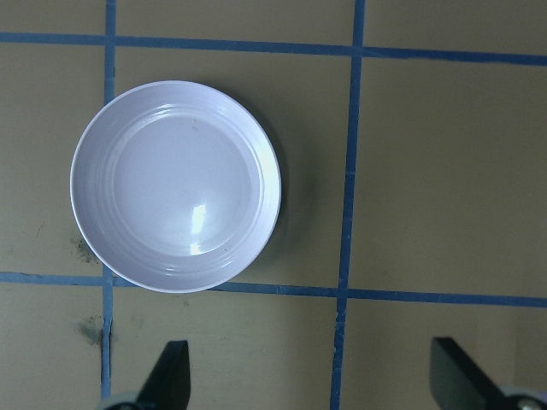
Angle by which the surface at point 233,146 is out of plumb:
83°
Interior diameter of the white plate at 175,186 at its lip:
0.192 metres
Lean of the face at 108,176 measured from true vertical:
67°
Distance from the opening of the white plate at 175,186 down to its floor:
0.023 metres
